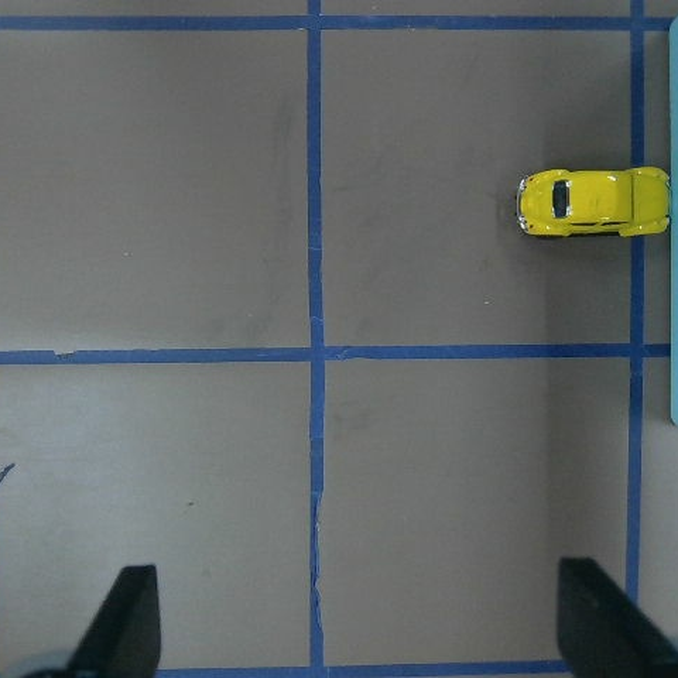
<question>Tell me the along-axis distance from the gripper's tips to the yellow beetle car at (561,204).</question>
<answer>29.7 cm.</answer>
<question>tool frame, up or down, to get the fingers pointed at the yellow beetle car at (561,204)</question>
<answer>Up.</answer>
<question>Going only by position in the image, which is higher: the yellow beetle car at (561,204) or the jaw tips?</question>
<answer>The yellow beetle car at (561,204).</answer>
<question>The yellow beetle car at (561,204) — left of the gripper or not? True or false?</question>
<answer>false</answer>
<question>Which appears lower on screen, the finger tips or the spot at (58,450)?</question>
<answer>The finger tips.</answer>
